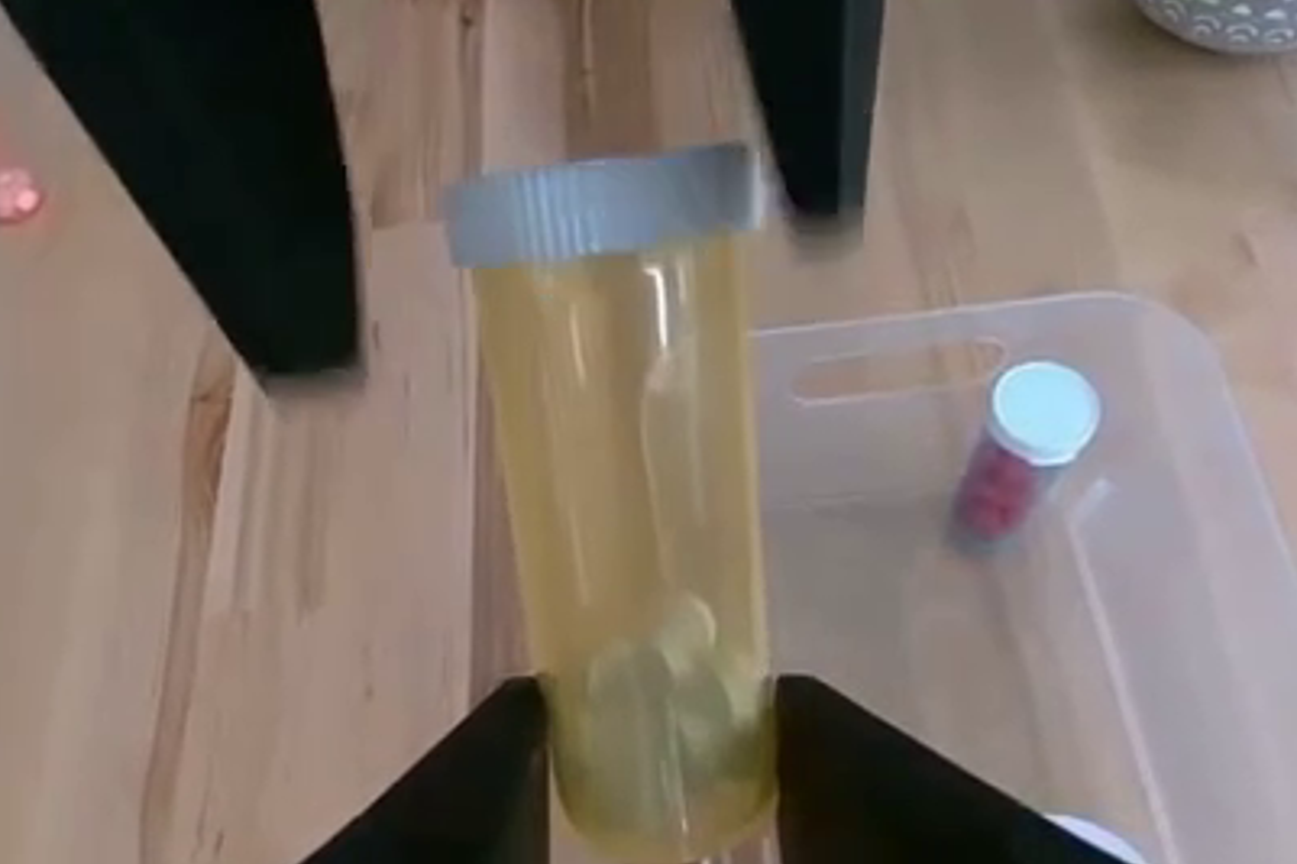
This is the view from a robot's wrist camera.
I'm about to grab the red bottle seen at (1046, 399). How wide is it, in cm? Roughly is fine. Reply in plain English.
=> Measured across, the red bottle seen at (1046, 399) comes to 2 cm.
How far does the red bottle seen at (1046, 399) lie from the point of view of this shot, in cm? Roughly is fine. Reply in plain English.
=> The red bottle seen at (1046, 399) appears at a camera distance of 27 cm.
